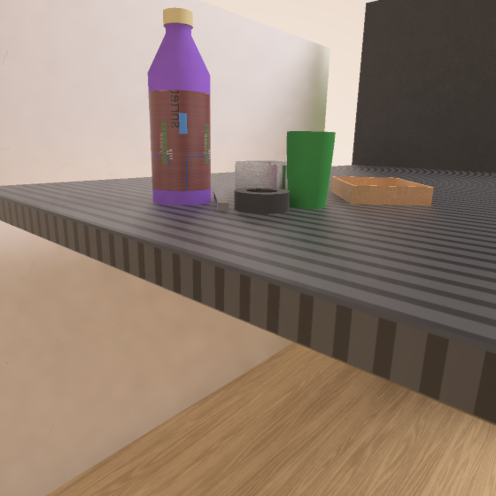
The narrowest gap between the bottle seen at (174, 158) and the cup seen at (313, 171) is 8.3 cm.
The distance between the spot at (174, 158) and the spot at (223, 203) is 7.1 cm.
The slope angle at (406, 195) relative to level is 90 deg.
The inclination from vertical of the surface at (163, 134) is 0 deg.
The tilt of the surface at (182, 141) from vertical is 0 deg.
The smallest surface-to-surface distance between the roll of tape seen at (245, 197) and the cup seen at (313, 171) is 0.8 cm.
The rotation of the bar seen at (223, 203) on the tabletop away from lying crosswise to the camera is 83 deg.
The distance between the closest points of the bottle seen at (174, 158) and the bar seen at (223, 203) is 0.5 cm.
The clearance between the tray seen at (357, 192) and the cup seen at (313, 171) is 3.7 cm.
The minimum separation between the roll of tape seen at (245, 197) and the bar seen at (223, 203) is 0.6 cm.
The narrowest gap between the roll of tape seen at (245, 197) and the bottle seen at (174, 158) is 4.0 cm.
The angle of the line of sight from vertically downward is 75 deg.
